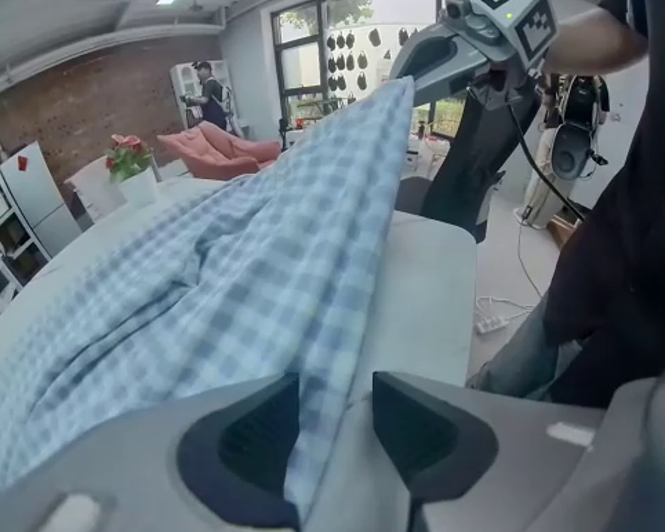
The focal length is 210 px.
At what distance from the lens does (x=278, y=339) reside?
0.12 m

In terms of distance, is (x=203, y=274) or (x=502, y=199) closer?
(x=203, y=274)

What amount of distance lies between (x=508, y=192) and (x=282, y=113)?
391.2cm

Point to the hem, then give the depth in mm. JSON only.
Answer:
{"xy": [232, 255], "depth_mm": 185}

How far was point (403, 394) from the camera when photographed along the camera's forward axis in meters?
0.07

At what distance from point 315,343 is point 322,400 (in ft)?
0.11

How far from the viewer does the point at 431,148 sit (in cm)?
213.7

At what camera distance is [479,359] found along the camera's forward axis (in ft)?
2.63

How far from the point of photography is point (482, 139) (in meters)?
0.44

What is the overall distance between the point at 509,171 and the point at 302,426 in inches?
125.22

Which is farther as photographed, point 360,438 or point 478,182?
point 478,182

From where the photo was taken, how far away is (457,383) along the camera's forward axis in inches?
4.07

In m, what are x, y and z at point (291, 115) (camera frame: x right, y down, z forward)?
(-0.752, -2.802, 3.345)

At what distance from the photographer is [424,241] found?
0.661 ft

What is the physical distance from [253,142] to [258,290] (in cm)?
187.7

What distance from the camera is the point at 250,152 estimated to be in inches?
59.70

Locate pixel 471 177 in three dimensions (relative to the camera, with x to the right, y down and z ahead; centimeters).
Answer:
(42.1, -27.4, 53.9)

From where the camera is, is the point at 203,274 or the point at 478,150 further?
the point at 478,150
